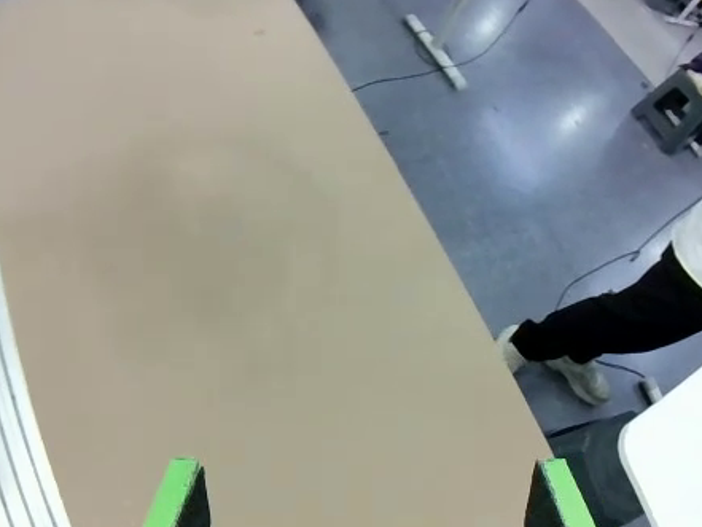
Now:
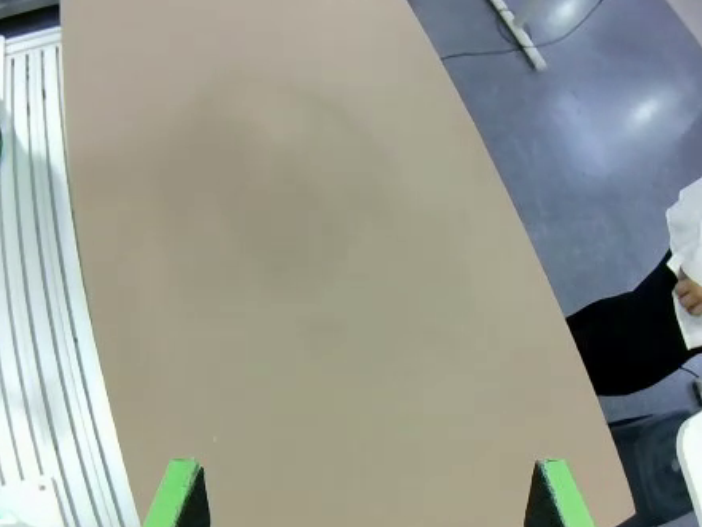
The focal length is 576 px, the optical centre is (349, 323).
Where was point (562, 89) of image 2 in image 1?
[484, 106]
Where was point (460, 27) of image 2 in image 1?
[380, 53]
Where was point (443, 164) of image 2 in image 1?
[358, 194]
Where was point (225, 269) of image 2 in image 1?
[149, 317]
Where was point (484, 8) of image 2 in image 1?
[402, 32]
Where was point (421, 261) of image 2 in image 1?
[342, 292]
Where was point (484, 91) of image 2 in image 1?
[406, 115]
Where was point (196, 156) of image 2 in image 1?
[115, 206]
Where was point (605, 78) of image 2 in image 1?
[527, 91]
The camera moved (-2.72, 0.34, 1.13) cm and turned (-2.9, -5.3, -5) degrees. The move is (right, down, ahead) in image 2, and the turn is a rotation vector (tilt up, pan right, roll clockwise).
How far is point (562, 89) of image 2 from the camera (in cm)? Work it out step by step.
Match in image 1: (484, 106)
Lens distortion: too large to triangulate
Depth by eye ≈ 228.9 cm
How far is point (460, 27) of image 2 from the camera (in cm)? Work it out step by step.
Match in image 1: (380, 53)
Lens distortion: too large to triangulate
Depth by eye ≈ 227.0 cm
